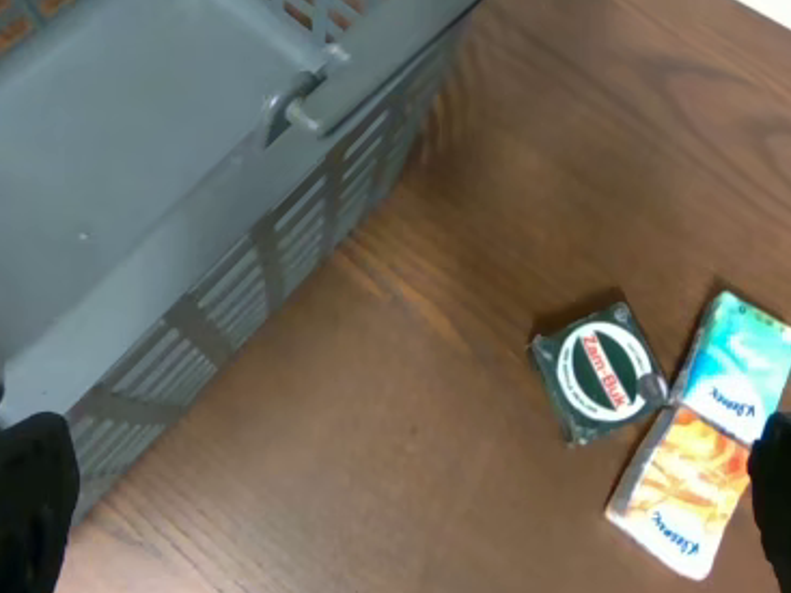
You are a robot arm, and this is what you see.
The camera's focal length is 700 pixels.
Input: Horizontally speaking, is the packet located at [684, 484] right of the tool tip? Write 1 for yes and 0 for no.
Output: 1
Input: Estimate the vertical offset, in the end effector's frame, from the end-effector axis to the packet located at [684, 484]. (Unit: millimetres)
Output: Down by 226mm.
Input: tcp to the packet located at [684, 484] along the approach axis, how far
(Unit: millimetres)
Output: Roughly 201mm.
